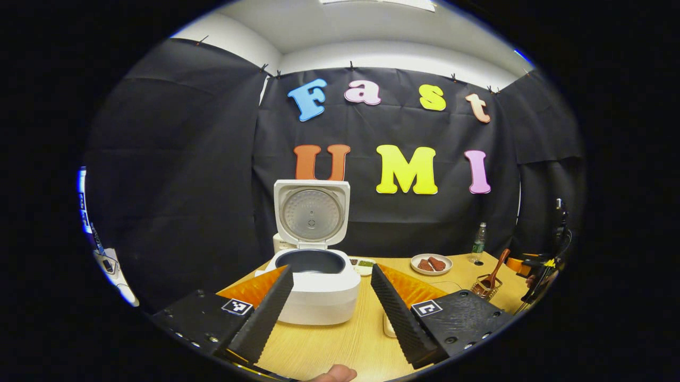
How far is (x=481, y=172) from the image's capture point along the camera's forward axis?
2.544 feet

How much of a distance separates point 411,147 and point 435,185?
0.935 ft

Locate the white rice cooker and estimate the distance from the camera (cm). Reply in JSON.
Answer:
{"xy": [313, 281], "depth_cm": 29.1}

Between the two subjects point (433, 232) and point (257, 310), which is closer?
point (257, 310)

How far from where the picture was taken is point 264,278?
110 mm

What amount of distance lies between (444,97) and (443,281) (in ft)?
4.060

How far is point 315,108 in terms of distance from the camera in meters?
0.933

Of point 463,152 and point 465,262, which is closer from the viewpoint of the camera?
point 465,262

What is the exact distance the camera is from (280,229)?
19.97 inches

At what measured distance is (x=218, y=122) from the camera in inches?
26.61

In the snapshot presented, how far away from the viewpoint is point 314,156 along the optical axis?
0.943 meters

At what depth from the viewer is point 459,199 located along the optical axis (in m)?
0.814

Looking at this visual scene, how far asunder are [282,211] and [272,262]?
0.178 metres

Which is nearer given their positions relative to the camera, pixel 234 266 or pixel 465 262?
pixel 465 262

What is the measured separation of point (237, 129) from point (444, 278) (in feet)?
4.465

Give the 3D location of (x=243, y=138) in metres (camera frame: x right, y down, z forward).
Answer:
(-0.580, -0.380, 0.846)

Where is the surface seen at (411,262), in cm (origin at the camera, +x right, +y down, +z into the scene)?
(32.3, 35.0, 66.4)

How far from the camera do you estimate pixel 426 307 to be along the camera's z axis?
2.41 inches
